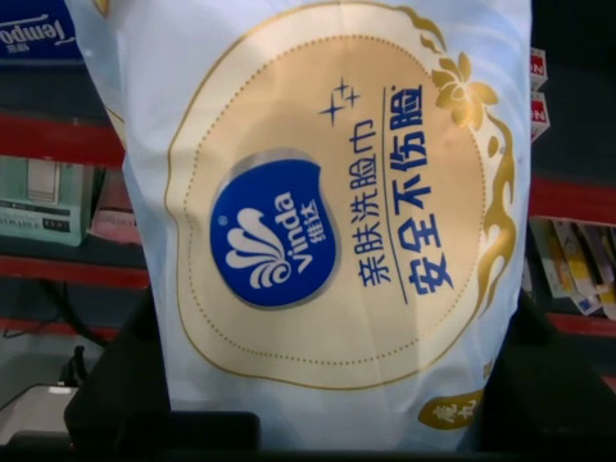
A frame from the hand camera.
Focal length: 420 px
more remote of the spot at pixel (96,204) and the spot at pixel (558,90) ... spot at pixel (96,204)
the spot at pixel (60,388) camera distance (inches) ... 38.4
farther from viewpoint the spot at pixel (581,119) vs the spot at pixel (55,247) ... spot at pixel (55,247)
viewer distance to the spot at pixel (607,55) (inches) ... 17.2
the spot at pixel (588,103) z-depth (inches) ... 16.8
